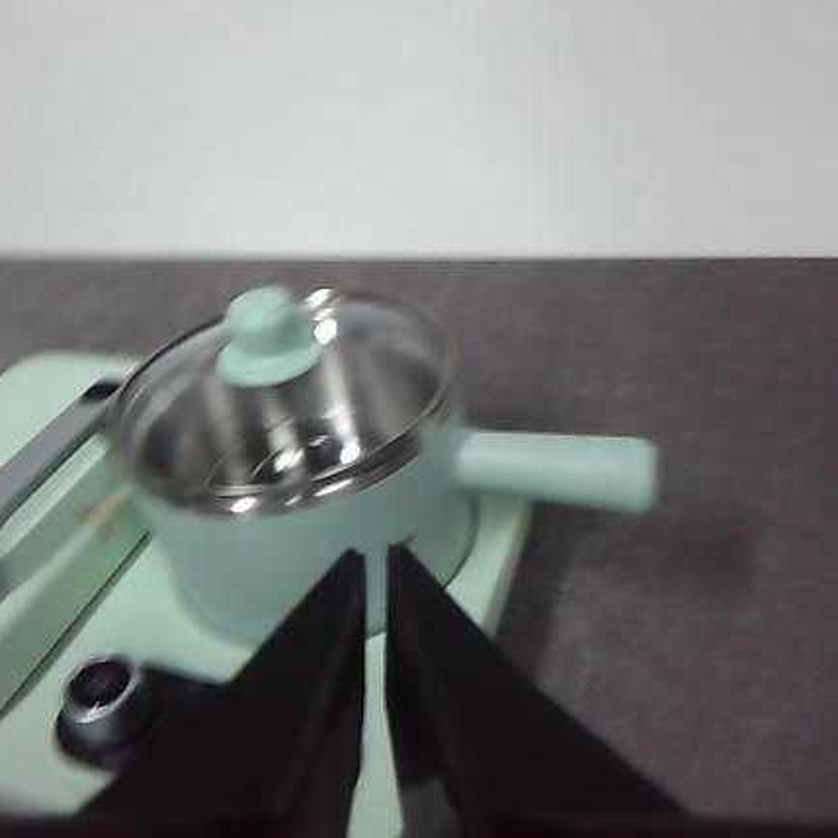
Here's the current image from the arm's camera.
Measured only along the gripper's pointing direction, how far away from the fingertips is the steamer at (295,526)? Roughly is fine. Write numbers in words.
One hundred ninety-two millimetres
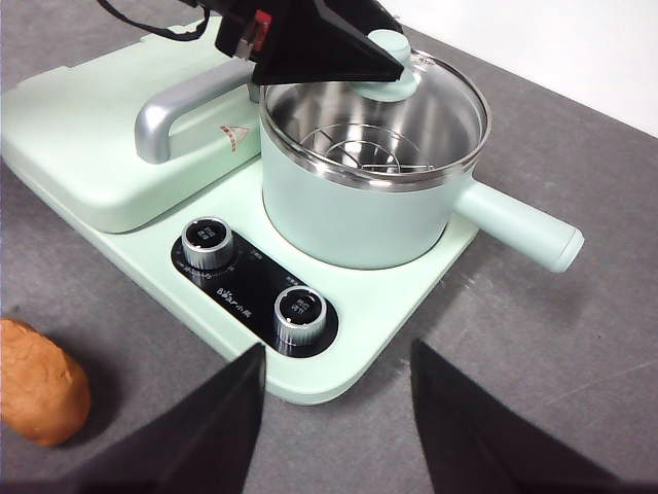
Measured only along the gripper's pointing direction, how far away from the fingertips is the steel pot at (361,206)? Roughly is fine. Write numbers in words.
One hundred seventy-three millimetres
